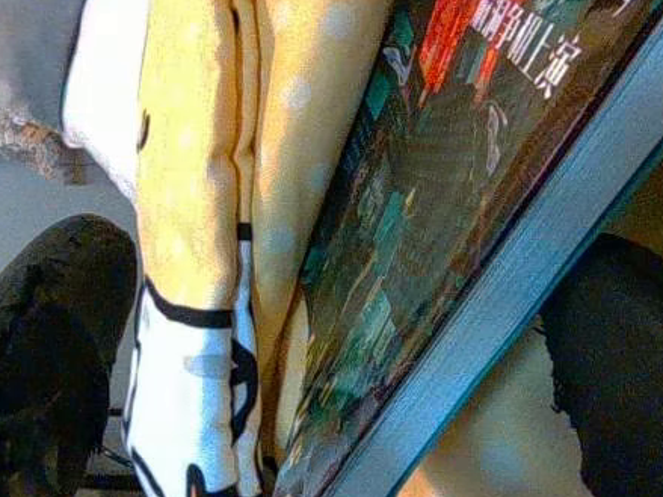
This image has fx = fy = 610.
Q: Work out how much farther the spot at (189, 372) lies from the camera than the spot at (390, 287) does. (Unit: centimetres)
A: 9.3 cm.
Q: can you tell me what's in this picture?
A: a close-up of a thick book with a dark, colorful cover and chinese characters, next to a yellow and white soft-looking item with black outlines, with dark gripper fingers at the left and right edges.
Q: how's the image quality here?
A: it's grainy and looks oversharpened, with harsh contrast and some very bright white areas.
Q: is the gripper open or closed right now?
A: it looks open
